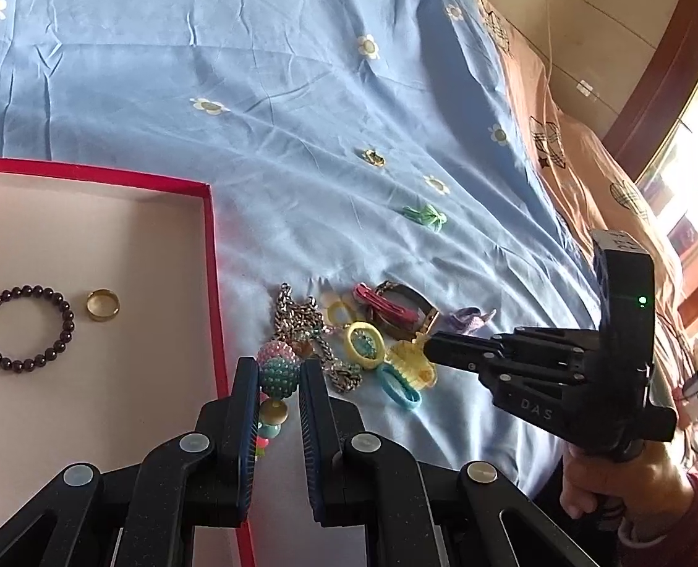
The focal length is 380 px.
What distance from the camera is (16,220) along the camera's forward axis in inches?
7.89

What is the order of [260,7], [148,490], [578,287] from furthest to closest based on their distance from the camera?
[578,287] > [260,7] > [148,490]

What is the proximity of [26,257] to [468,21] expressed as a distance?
3.000 ft

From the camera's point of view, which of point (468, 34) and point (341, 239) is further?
point (468, 34)

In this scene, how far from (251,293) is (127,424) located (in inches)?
5.25

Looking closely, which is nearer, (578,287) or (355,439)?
(355,439)

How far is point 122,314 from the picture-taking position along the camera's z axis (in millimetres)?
210

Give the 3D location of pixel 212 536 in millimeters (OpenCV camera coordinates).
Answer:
(-62, 130, 154)

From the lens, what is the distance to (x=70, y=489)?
0.052 m

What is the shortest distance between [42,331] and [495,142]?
0.779 m

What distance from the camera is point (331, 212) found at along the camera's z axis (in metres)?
0.371

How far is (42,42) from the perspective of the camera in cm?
27.0

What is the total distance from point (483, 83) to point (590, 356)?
680 mm

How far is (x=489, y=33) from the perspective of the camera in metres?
0.739

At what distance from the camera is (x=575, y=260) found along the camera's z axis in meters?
0.712

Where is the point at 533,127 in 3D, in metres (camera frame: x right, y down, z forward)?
(0.599, -0.471, 1.026)

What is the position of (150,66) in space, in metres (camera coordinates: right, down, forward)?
(-0.240, -0.280, 0.379)

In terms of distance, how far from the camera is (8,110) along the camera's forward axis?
25.3 cm

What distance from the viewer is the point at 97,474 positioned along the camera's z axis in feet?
0.194

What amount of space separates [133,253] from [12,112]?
0.255m

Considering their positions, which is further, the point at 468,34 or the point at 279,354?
the point at 468,34

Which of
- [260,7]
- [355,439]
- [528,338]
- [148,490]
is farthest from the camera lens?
[260,7]

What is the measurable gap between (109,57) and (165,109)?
119 mm
